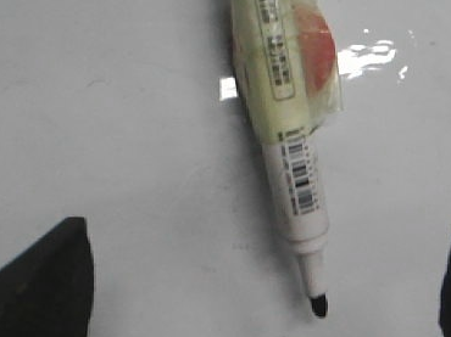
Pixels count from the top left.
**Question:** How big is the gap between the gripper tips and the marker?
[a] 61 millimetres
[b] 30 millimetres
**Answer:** a

